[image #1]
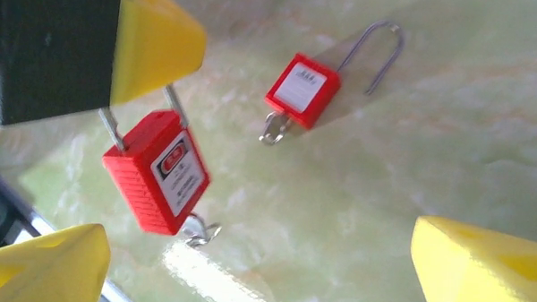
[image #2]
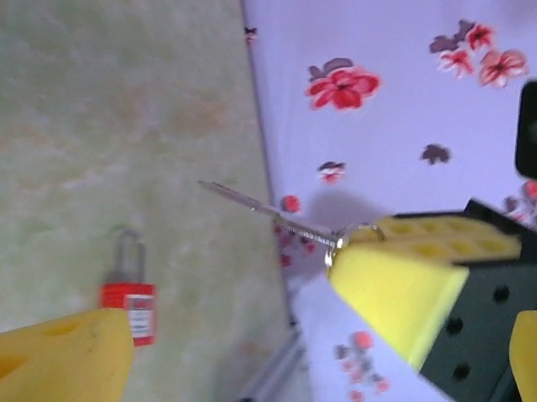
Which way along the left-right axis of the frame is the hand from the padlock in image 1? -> right
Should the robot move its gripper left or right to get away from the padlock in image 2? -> right
